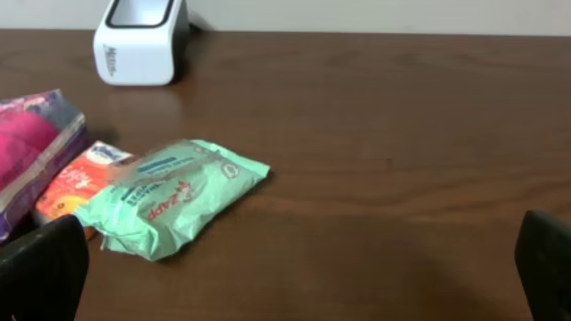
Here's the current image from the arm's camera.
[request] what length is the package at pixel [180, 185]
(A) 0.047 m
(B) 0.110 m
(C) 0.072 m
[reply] (B)
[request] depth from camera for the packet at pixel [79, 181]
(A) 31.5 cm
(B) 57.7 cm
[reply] (A)
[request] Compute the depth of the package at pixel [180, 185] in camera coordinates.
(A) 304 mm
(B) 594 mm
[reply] (A)
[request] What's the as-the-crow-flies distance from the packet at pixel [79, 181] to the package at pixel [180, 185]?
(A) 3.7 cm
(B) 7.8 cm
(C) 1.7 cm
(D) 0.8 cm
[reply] (B)
